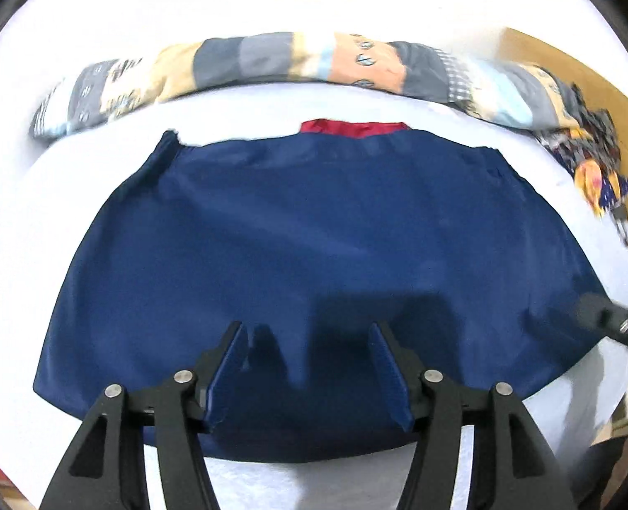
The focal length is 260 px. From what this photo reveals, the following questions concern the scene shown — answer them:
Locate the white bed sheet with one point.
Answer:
(64,204)

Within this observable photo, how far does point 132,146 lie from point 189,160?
20.5 cm

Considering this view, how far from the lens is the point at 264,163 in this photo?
245 mm

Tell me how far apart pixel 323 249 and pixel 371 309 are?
56 millimetres

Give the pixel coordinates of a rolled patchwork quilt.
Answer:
[280,68]

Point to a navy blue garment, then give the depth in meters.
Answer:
(321, 246), 0.188 meters

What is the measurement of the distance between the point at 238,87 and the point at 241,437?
0.61m

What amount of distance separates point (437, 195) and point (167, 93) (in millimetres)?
597

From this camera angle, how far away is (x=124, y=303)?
0.490 ft

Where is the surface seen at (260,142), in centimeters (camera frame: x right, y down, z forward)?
(-5.9, -12.6, 26.4)

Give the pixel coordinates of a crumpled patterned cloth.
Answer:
[586,163]

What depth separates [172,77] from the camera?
0.41 metres

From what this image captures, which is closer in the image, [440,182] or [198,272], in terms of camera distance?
[198,272]

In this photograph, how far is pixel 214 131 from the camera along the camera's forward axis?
332 millimetres

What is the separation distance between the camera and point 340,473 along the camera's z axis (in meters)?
0.10

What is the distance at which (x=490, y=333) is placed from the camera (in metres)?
0.15

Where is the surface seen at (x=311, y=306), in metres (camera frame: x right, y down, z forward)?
(-0.002, 0.032, 0.158)

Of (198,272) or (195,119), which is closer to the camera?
(198,272)

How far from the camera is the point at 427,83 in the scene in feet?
1.46

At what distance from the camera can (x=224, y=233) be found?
0.631 feet

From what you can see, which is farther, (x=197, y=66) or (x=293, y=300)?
(x=197, y=66)
